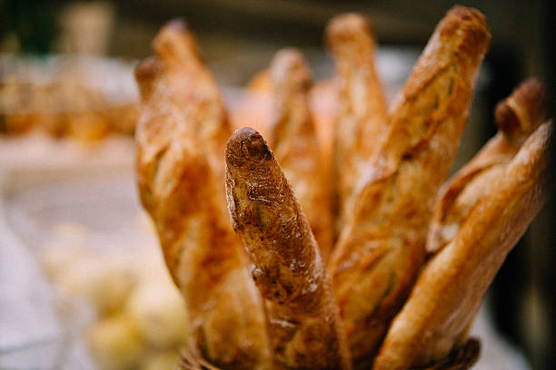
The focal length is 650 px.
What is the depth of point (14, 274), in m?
0.739
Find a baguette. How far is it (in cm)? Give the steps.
Position in the image: (405, 183)
Endpoints: (353, 360), (468, 9)
Apparent size = √((468 − 353)² + (360 − 9)²) = 369 px
Physical size ≈ 32.0 cm
Depth = focal length × physical size ÷ apparent size = 650 × 32.0 ÷ 369 = 56.4 cm
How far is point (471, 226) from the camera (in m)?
0.521
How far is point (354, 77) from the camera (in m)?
0.717
